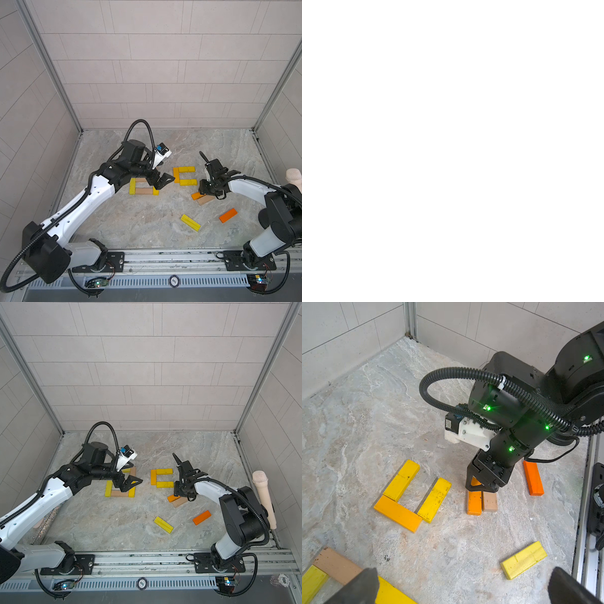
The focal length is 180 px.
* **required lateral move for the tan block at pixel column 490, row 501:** Right
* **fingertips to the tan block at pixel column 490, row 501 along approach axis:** 25.1 centimeters
